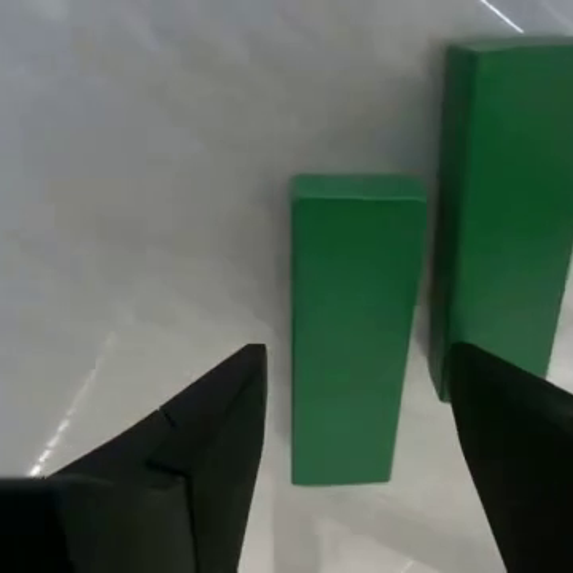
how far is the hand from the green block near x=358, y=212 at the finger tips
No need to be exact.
3 cm
